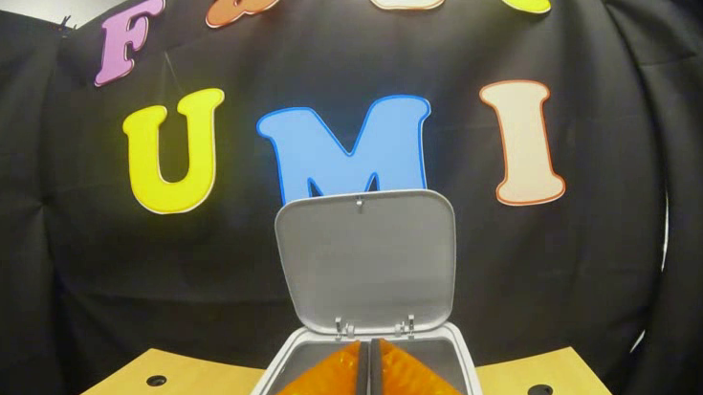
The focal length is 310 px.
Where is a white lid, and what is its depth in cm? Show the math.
Position in the image: (365, 241)
Edges: (284, 270), (456, 257)
Size in the image = sqrt((456 - 284)^2 + (270 - 257)^2) = 172 px
Actual size: about 18.5 cm
Depth = focal length * actual size / size in the image = 310 * 18.5 / 172 = 33.3 cm
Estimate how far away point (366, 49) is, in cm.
53.8
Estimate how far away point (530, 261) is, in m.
0.588
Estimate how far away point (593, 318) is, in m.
0.573
